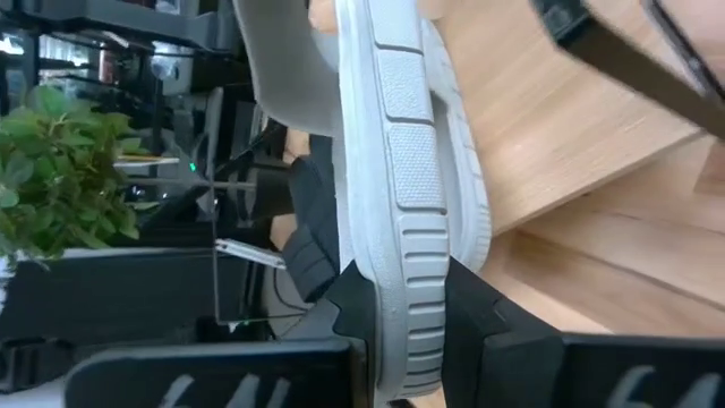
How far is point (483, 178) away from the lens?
0.28 meters

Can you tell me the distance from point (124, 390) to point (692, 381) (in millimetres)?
55

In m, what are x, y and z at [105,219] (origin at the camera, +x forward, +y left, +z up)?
(0.477, 0.346, -0.020)

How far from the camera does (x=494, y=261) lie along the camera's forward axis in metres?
0.32

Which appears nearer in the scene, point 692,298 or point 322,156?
point 692,298

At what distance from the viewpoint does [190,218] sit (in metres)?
0.70

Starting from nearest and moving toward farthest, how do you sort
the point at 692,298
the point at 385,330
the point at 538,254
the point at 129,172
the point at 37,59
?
1. the point at 385,330
2. the point at 692,298
3. the point at 538,254
4. the point at 129,172
5. the point at 37,59

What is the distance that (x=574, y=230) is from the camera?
0.27 m

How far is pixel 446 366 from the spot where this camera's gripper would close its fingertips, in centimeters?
3.0

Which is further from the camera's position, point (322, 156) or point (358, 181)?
point (322, 156)

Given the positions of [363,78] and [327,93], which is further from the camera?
[327,93]

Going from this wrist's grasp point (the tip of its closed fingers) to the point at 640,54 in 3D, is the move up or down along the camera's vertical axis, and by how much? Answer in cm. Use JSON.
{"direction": "up", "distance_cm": 6.4}

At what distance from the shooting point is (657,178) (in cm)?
22.8

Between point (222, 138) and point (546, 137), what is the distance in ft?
3.27

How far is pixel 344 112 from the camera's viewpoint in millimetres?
97

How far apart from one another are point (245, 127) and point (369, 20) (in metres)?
1.09

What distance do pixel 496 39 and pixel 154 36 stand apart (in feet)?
1.89

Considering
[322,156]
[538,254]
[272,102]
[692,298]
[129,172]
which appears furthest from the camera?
[129,172]

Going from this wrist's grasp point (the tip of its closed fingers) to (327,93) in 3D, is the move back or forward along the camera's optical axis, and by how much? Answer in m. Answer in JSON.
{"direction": "forward", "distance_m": 0.067}

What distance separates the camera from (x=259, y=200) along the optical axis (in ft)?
1.93

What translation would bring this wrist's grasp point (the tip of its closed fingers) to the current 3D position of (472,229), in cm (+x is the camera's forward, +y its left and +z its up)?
(14.0, -6.0, 0.1)

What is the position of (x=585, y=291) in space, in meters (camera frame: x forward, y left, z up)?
(0.260, -0.154, -0.062)

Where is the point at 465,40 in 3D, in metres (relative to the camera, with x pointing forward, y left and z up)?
(0.306, -0.080, 0.138)

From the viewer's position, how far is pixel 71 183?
1.443 ft

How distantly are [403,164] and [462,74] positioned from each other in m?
0.25

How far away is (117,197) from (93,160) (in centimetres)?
5.9

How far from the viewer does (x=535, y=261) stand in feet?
0.96
